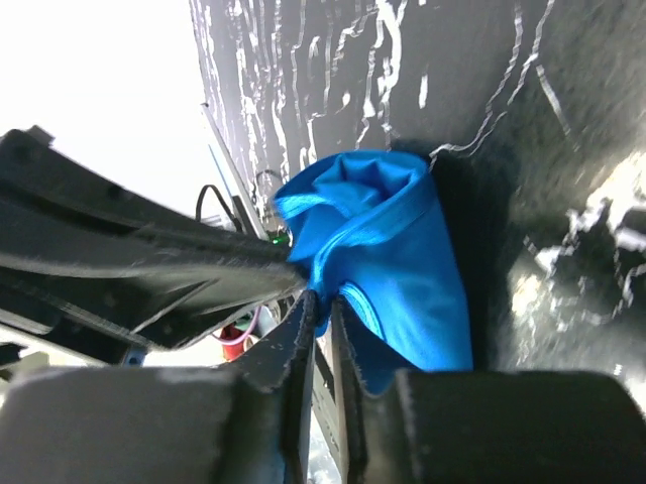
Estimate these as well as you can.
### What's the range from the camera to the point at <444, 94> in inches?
4.9 inches

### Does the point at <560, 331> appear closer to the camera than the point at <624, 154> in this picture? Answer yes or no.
no

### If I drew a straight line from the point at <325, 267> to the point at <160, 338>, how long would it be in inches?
3.6 inches

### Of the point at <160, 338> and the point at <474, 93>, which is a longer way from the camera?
the point at <160, 338>

